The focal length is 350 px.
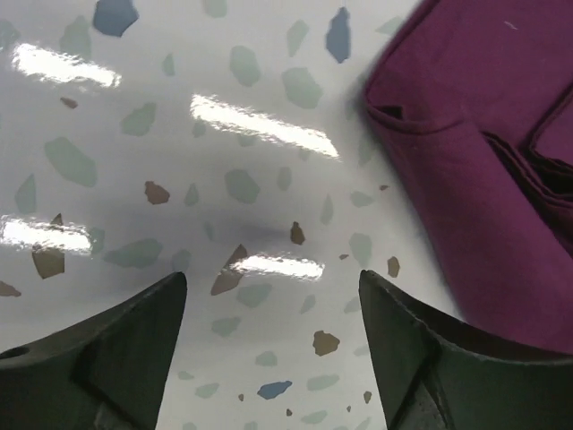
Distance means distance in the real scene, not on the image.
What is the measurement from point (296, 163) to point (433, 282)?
0.386ft

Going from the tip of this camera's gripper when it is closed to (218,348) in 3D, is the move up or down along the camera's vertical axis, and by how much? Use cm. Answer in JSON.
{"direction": "down", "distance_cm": 4.1}

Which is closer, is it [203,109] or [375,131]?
[203,109]

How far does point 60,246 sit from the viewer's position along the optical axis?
137mm

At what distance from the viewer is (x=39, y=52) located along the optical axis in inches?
4.64

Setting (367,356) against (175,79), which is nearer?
(175,79)

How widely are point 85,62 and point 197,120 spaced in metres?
0.043

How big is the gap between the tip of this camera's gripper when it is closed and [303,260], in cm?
3.1

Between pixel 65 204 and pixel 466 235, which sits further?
pixel 466 235

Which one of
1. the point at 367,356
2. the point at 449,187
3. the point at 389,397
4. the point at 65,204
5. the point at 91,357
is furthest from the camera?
the point at 367,356

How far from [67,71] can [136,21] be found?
30 mm

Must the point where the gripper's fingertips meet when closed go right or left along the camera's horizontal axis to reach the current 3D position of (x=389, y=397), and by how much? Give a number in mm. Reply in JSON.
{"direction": "right", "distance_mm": 38}

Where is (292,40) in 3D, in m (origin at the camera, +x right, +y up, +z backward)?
(0.000, 0.074, -0.145)

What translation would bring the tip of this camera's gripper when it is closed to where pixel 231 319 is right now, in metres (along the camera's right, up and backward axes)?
(-0.022, -0.026, -0.024)

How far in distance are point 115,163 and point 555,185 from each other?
223 mm

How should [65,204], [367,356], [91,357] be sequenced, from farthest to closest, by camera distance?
[367,356] > [65,204] > [91,357]

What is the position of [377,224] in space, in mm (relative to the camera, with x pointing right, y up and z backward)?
(45, -3, -186)

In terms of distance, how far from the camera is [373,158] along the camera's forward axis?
0.174 m

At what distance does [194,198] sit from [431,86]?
12.6cm

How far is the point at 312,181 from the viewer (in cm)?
16.6

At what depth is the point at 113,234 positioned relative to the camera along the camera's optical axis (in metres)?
0.142

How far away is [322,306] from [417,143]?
3.80 inches

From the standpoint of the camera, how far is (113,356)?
84 millimetres

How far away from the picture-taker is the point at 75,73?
4.83 inches

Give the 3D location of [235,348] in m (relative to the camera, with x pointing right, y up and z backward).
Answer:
(-0.029, -0.066, -0.177)

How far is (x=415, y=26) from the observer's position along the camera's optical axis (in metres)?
0.161

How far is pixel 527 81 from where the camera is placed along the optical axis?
19.1 cm
